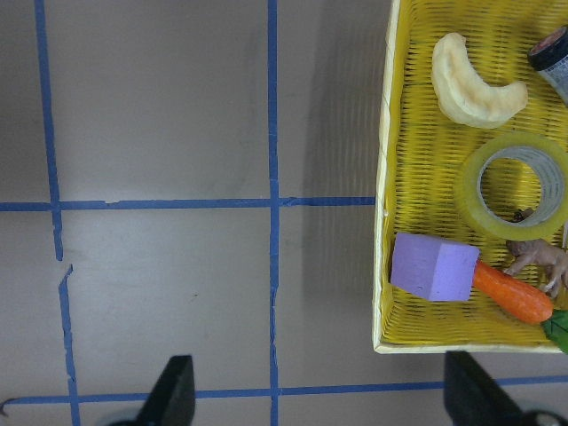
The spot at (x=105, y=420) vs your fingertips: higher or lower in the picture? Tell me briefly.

The spot at (x=105, y=420) is lower in the picture.

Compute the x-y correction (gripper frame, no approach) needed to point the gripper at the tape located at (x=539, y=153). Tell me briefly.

It's 24.0 cm to the right and 9.3 cm up.

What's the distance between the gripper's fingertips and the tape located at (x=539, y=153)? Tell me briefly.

37.0 cm.

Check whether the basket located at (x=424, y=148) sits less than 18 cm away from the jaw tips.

No

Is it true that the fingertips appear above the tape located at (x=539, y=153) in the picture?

No.

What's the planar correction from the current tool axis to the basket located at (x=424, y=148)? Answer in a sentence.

Move the gripper 14.1 cm to the right and 9.9 cm up.

